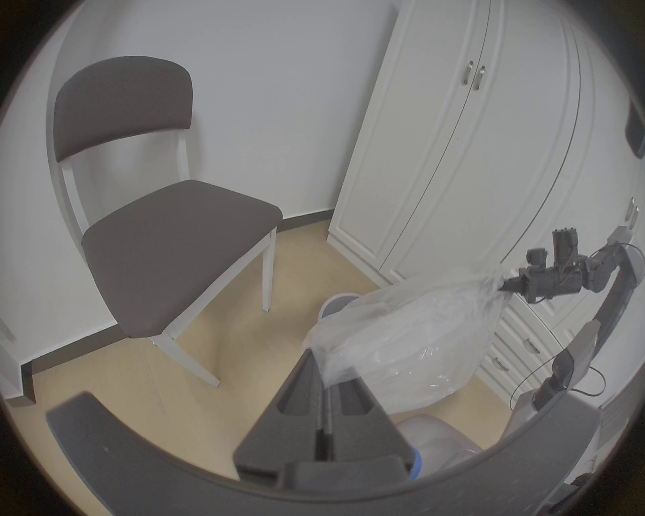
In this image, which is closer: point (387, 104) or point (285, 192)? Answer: I'd say point (387, 104).
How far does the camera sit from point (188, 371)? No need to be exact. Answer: 415 millimeters, roughly.
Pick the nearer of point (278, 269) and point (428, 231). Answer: Point (428, 231).
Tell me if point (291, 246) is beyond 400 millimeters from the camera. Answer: yes
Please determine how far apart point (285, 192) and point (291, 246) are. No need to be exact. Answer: It comes to 313 millimeters.
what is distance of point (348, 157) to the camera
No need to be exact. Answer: Its depth is about 1042 millimeters.
